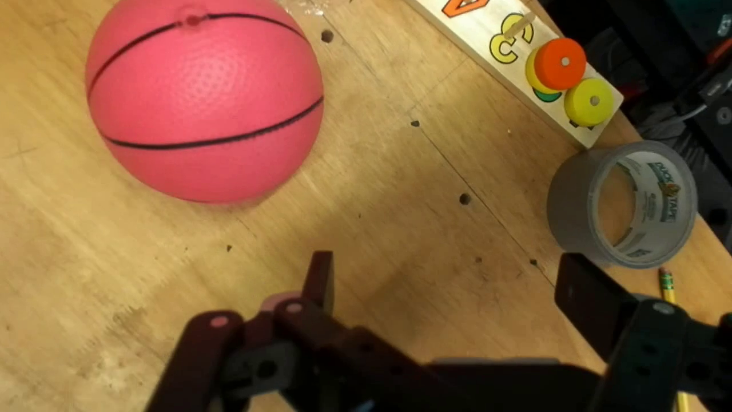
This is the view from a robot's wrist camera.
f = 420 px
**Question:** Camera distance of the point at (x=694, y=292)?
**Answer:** approx. 36.9 centimetres

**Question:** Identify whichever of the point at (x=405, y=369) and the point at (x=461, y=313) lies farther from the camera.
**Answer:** the point at (x=461, y=313)

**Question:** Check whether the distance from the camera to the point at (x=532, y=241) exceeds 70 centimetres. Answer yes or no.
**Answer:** no

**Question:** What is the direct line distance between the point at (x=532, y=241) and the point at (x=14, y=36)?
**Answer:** approx. 39.0 centimetres

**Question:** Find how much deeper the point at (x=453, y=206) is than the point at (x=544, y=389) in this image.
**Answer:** approx. 23.6 centimetres

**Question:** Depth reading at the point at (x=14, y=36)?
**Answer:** approx. 26.9 centimetres

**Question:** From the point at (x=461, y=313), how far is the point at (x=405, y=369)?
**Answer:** approx. 25.6 centimetres

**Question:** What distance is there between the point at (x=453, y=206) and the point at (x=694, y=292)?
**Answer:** approx. 23.7 centimetres

